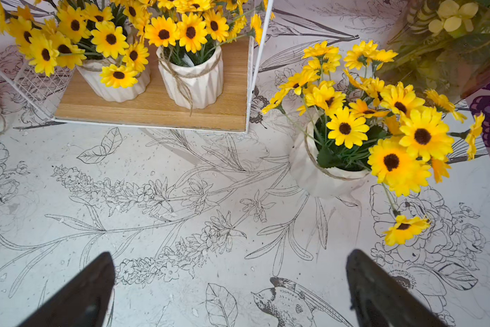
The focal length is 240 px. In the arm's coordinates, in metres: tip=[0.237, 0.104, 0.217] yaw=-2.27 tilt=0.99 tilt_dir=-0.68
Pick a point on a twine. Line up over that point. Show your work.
Twine: at (181, 85)
Where the gripper would land: (235, 274)
Offset right in the picture ≈ -0.068 m
Offset up in the picture ≈ 0.193 m
Picture right, in the arm's axes = (cos(yaw), sin(yaw)) = (cos(-2.27), sin(-2.27)) = (-0.644, -0.765)
Picture up, in the arm's axes = (-sin(yaw), cos(yaw)) = (0.765, -0.644)
Move = offset right × picture right + offset up × picture up = -0.068 × (-0.644, -0.765) + 0.193 × (0.765, -0.644) = (0.191, -0.072) m
Target = tip + move = (0.237, 0.104) + (0.191, -0.072) = (0.428, 0.032) m
Distance to move = √(0.191² + (-0.072)²) = 0.204 m
Lined up to begin with (within 0.02 m)? 0.204 ≥ 0.02, so no
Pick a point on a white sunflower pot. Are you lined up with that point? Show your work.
White sunflower pot: at (202, 78)
Where the gripper would land: (235, 274)
Offset right in the picture ≈ -0.040 m
Offset up in the picture ≈ 0.195 m
Picture right, in the arm's axes = (cos(yaw), sin(yaw)) = (cos(-2.27), sin(-2.27)) = (-0.644, -0.765)
Picture up, in the arm's axes = (-sin(yaw), cos(yaw)) = (0.765, -0.644)
Move = offset right × picture right + offset up × picture up = -0.040 × (-0.644, -0.765) + 0.195 × (0.765, -0.644) = (0.175, -0.095) m
Target = tip + move = (0.237, 0.104) + (0.175, -0.095) = (0.412, 0.009) m
Distance to move = √(0.175² + (-0.095)²) = 0.199 m
Lined up (within 0.02 m)? 0.199 ≥ 0.02, so no
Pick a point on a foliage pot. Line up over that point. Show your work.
Foliage pot: at (452, 61)
Where the gripper would land: (235, 274)
Offset right in the picture ≈ 0.285 m
Offset up in the picture ≈ 0.227 m
Picture right, in the arm's axes = (cos(yaw), sin(yaw)) = (cos(-2.27), sin(-2.27)) = (-0.644, -0.765)
Picture up, in the arm's axes = (-sin(yaw), cos(yaw)) = (0.765, -0.644)
Move = offset right × picture right + offset up × picture up = 0.285 × (-0.644, -0.765) + 0.227 × (0.765, -0.644) = (-0.010, -0.364) m
Target = tip + move = (0.237, 0.104) + (-0.010, -0.364) = (0.227, -0.260) m
Distance to move = √((-0.010)² + (-0.364)²) = 0.364 m
Lined up to begin with (within 0.02 m)? 0.364 ≥ 0.02, so no
